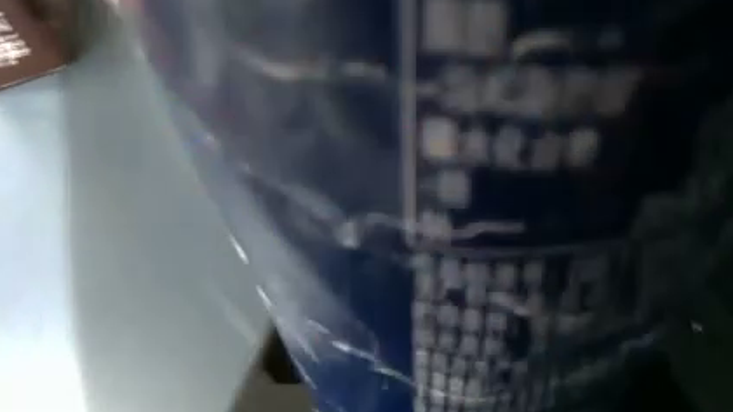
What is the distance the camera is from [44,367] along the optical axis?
20.8 centimetres

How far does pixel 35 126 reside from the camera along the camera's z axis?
0.29m

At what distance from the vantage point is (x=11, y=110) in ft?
0.97

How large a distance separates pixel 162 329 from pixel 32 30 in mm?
177

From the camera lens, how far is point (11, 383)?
0.21 metres

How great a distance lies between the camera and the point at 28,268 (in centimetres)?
23.6

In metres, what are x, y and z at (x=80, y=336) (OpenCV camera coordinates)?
(-0.103, 0.048, 0.214)

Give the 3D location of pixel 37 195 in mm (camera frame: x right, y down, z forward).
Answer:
(-142, -4, 260)

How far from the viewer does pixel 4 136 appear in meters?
0.29

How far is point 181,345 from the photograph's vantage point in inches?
8.10

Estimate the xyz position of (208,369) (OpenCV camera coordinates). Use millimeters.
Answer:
(-54, 56, 199)

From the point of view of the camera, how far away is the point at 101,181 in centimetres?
26.0

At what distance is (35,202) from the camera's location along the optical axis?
258mm
